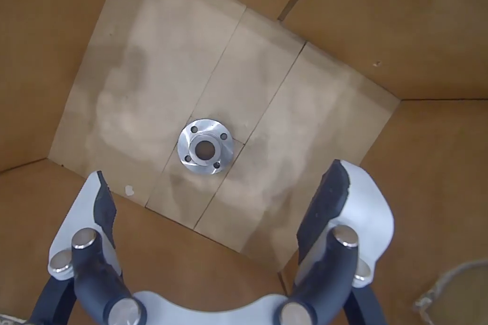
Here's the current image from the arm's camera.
Q1. Quick check: width of the metal flanged bushing at (206, 145) (centimetres)? Roughly is fine.
A1. 5 cm

Q2. How far is the metal flanged bushing at (206, 145) from where the picture was taken (centimetres)? Roughly is fine.
A2. 22 cm

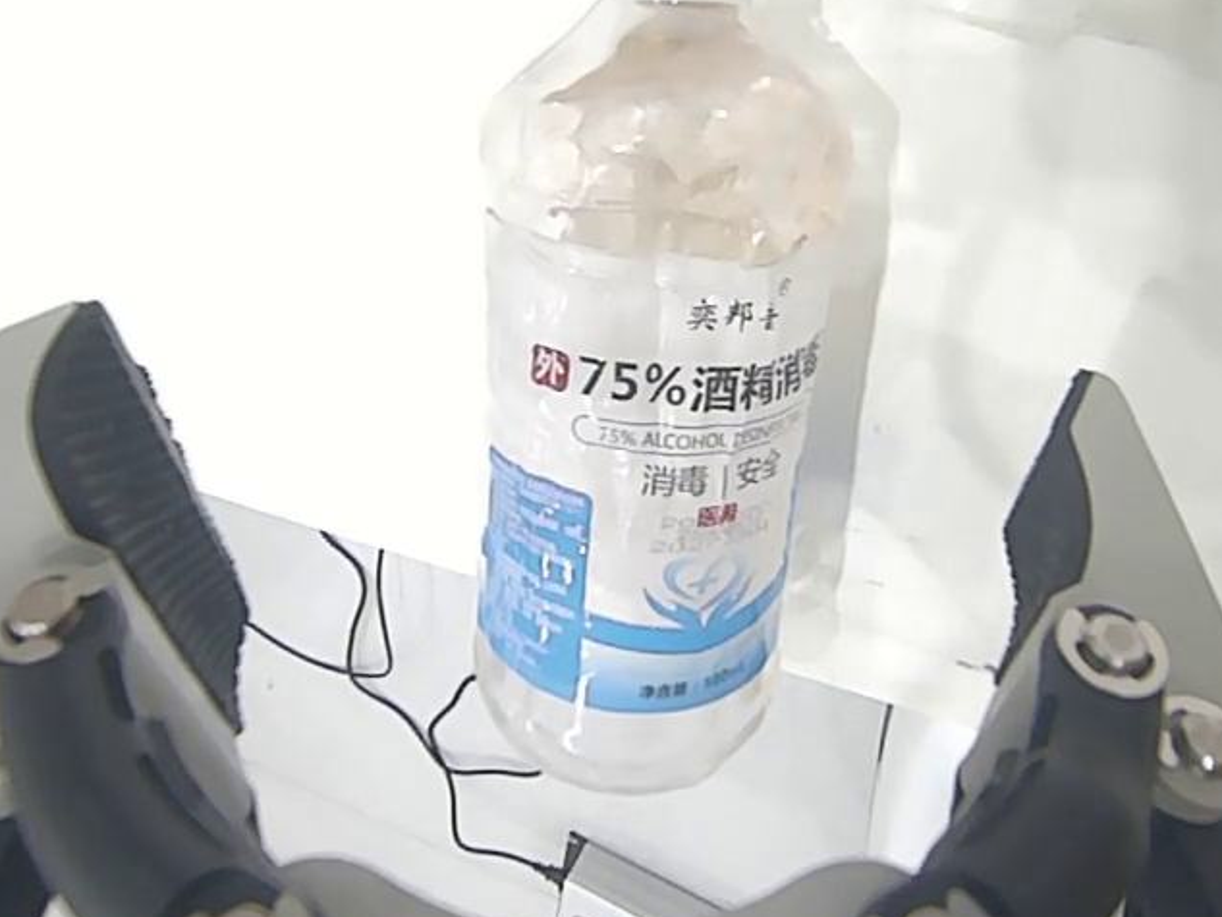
Q3. Quick check: width of the white label at (653, 392) (centimetres)? Roughly is fine.
A3. 6 cm

Q4. How far is the white label at (653, 392) from where the picture was taken (centimetres)? Roughly is fine.
A4. 15 cm

